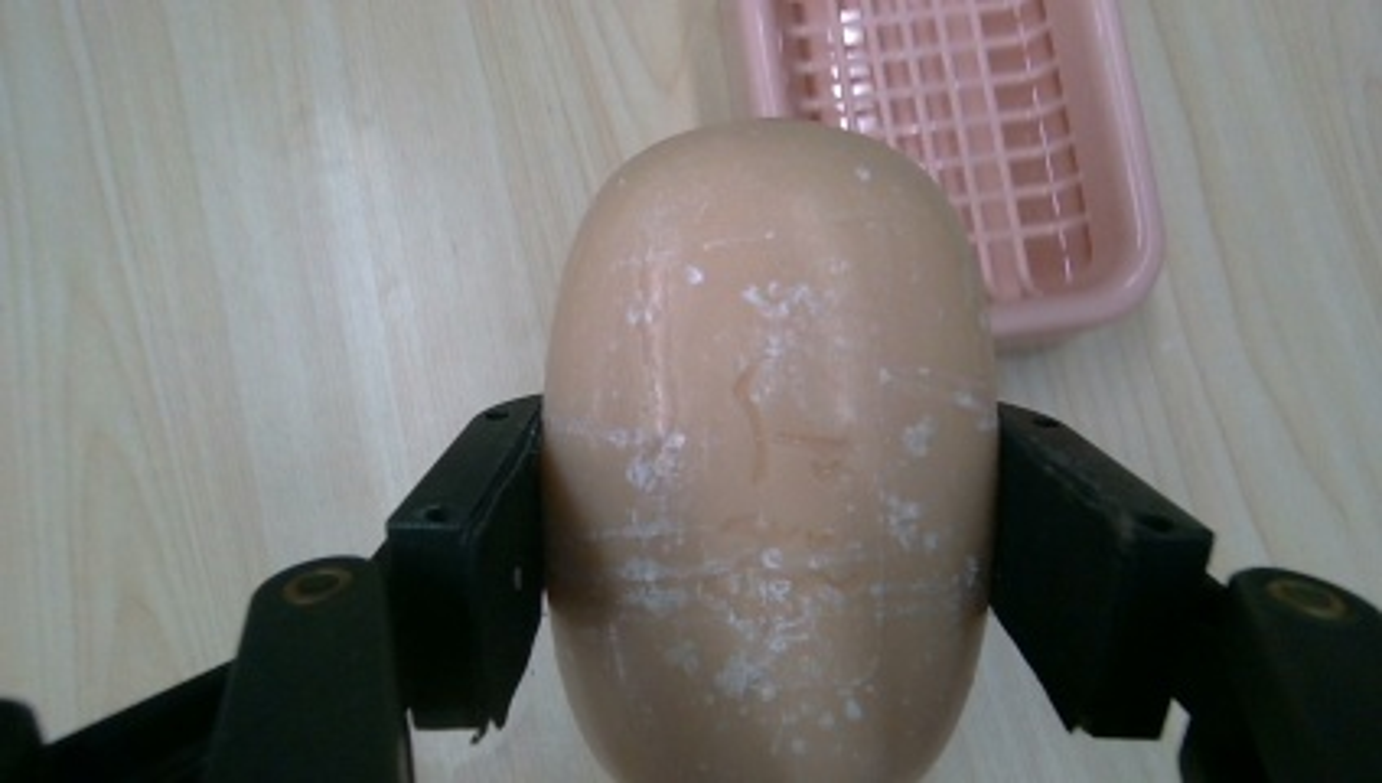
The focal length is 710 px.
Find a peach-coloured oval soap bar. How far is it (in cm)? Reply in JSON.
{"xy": [770, 422], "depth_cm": 7.2}
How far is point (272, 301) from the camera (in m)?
0.19
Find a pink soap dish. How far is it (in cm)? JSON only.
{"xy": [985, 83], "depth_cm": 17.6}
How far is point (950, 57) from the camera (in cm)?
17.7
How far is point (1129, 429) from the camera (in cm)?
18.3
